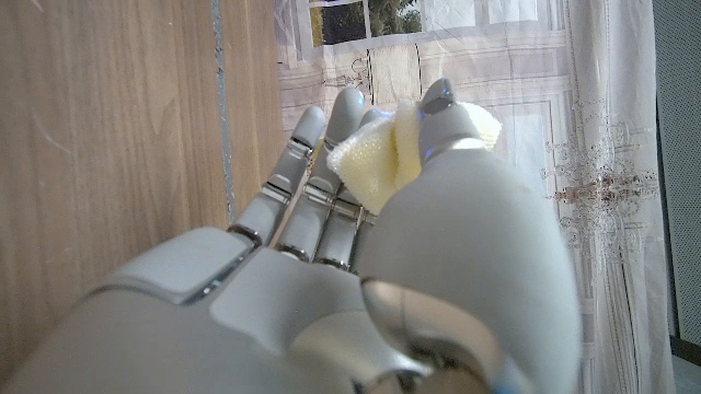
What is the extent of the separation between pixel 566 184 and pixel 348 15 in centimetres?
56.6

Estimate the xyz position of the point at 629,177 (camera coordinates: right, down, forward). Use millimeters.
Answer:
(600, -50, 514)

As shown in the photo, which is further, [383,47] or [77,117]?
[383,47]

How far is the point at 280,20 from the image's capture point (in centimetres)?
51.3

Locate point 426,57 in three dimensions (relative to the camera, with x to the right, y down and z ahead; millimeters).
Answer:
(167, -280, 503)

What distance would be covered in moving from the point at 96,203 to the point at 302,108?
429 mm

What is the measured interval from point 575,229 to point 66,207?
73.8 centimetres

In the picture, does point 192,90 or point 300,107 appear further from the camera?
point 300,107

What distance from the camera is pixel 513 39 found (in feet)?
1.647

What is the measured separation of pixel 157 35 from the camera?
17.1cm

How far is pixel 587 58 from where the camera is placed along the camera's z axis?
0.505 metres

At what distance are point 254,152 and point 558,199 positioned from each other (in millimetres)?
609

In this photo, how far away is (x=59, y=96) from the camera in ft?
0.359

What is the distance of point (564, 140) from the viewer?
20.20 inches

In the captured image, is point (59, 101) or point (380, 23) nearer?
point (59, 101)

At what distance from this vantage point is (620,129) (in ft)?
1.674

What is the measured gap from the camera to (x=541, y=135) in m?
0.513

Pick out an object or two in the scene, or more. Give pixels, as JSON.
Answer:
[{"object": "sponge", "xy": [382, 153]}]
